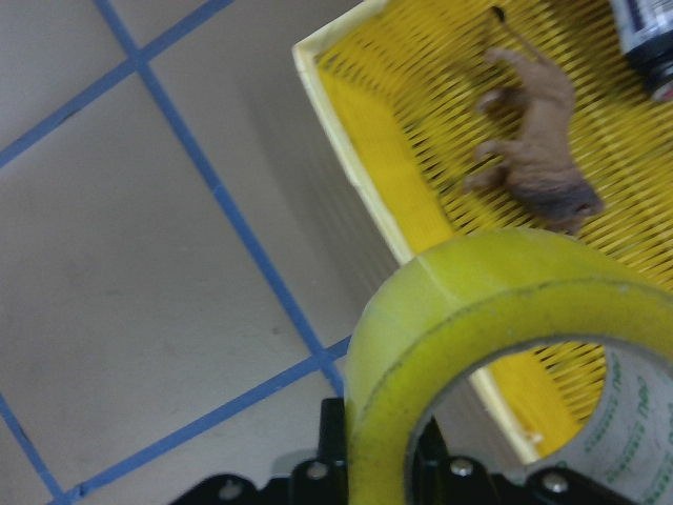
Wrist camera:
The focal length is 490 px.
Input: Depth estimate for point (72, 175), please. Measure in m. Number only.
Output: 0.350
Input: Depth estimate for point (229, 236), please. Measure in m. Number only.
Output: 0.338
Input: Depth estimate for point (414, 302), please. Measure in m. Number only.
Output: 0.141
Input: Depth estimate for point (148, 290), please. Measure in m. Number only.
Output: 0.350
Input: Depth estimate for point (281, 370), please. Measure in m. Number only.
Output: 0.342
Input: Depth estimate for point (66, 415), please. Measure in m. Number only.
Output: 0.369
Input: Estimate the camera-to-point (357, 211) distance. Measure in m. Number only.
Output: 0.325
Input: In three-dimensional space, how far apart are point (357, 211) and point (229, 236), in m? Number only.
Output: 0.090
